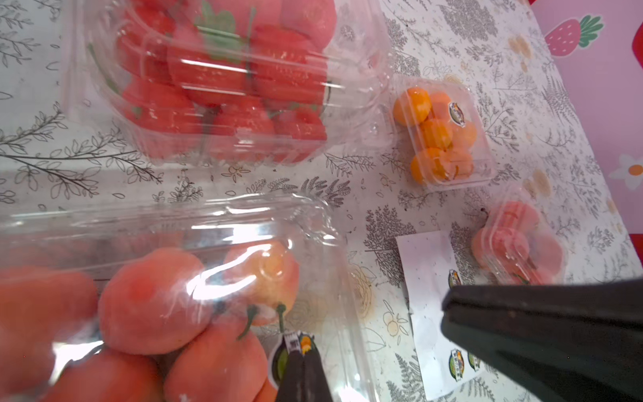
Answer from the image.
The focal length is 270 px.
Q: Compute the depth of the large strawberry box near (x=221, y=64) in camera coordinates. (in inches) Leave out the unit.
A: 5.0
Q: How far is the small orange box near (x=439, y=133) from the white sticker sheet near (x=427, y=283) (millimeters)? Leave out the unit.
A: 127
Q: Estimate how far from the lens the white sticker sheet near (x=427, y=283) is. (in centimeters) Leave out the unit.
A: 23.2
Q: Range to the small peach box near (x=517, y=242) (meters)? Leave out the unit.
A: 0.251
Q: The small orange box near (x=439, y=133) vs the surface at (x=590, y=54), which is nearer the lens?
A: small orange box near (x=439, y=133)
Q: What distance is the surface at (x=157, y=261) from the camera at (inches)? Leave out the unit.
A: 4.3
